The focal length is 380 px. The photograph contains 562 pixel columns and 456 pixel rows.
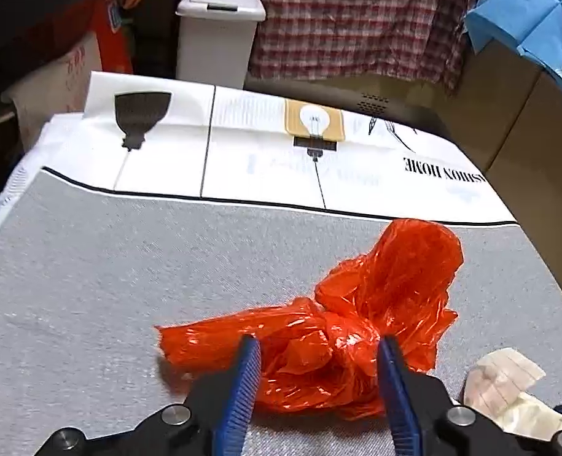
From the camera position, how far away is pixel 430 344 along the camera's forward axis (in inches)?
6.21

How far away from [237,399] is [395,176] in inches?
11.53

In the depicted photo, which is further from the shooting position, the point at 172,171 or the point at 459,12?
the point at 459,12

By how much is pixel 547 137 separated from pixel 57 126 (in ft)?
2.797

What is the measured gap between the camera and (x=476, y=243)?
296 millimetres

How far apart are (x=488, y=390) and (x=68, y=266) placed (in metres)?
0.239

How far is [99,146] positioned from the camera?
295 millimetres

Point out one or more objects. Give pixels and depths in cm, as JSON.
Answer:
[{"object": "grey table", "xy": [74, 292], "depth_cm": 19.3}, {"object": "white lidded bin", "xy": [218, 34], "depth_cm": 73.9}, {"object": "crumpled orange plastic bag", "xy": [350, 316], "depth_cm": 15.7}]

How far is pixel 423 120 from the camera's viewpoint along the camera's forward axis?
1.193 metres

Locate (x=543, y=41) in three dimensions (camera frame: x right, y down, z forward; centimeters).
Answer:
(51.8, -39.4, 56.2)

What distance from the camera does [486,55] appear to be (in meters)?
0.853

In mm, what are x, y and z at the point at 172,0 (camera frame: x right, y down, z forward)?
(-296, -592, 829)

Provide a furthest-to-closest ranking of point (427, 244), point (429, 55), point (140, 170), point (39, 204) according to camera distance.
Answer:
point (429, 55)
point (140, 170)
point (39, 204)
point (427, 244)

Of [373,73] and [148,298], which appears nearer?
[148,298]

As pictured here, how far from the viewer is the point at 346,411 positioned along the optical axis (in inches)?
6.13

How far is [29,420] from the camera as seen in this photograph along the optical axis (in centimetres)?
13.4

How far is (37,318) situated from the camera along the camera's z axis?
6.80 inches

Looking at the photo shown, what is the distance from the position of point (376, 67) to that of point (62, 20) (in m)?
0.864
